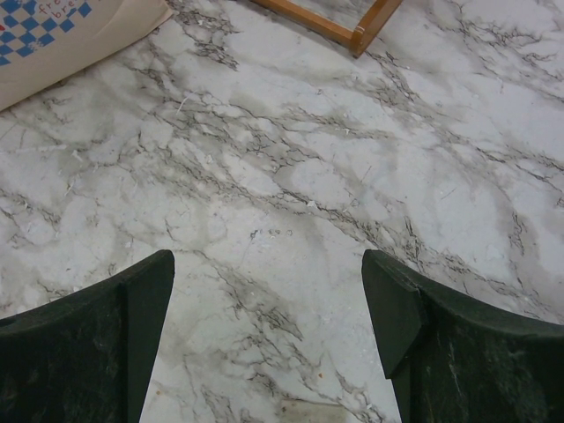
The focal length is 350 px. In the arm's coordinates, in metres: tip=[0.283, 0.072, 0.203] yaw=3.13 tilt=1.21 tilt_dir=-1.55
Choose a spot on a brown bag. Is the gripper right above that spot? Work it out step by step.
Brown bag: at (51, 39)
Going straight down, the gripper lands at: (290, 296)
Error right in the image ~ -0.226 m
Error up in the image ~ 0.241 m
Image right, in the arm's axes = (cos(yaw), sin(yaw)) = (cos(3.13), sin(3.13)) = (-1.000, 0.012)
Image up, in the arm's axes = (-sin(yaw), cos(yaw)) = (-0.012, -1.000)
Move = error right * image right + error up * image up = -0.226 * (-1.000, 0.012) + 0.241 * (-0.012, -1.000) = (0.223, -0.244) m
Target = tip + move = (0.283, 0.072) + (0.223, -0.244) = (0.506, -0.172) m
Length of the move = sqrt(0.223**2 + (-0.244)**2) = 0.331 m
Lined up (within 0.02 m)? 0.331 >= 0.02, so no
